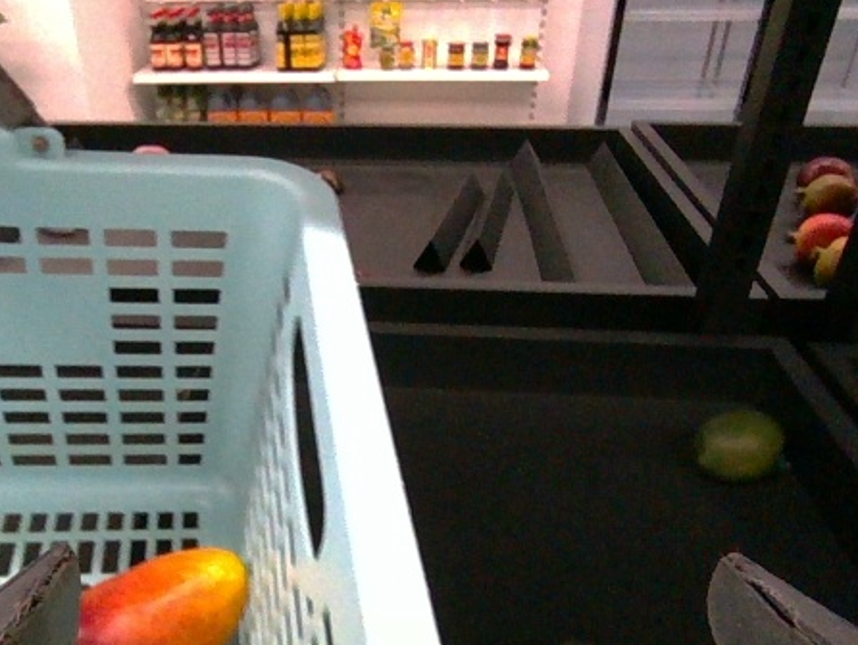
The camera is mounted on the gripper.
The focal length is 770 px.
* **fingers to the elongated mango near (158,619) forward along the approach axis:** 15.1 cm
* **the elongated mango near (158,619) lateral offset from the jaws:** Left: 7.9 cm
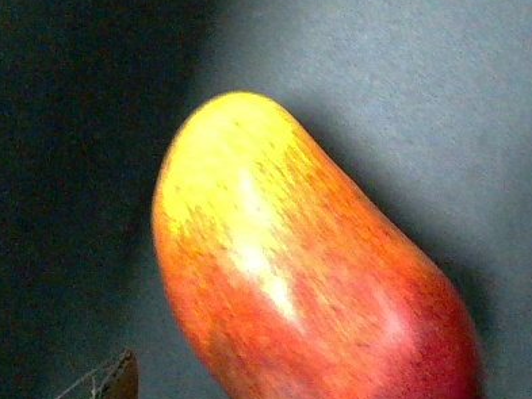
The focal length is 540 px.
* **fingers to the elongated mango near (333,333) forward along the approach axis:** 1.4 cm
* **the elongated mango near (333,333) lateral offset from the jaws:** Left: 0.4 cm
